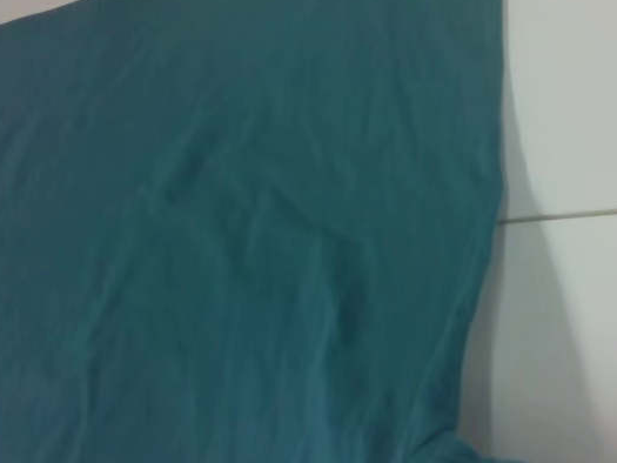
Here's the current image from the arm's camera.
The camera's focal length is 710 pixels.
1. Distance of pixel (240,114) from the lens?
0.516 meters
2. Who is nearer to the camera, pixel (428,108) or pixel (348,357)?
Pixel (348,357)
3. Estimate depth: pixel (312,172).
0.463 meters
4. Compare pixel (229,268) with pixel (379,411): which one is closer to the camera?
Pixel (379,411)
